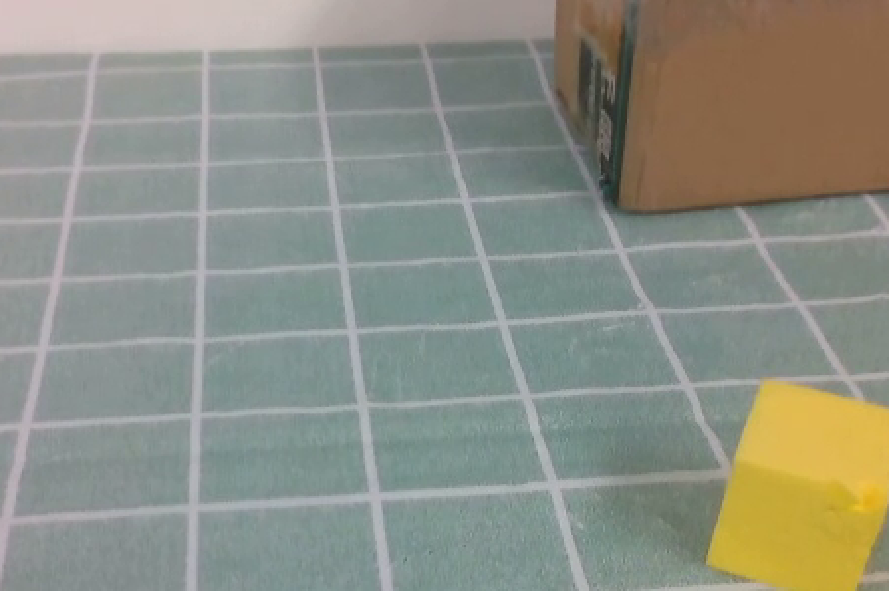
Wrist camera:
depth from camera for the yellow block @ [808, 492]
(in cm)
27.7
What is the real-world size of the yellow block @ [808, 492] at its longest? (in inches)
1.9
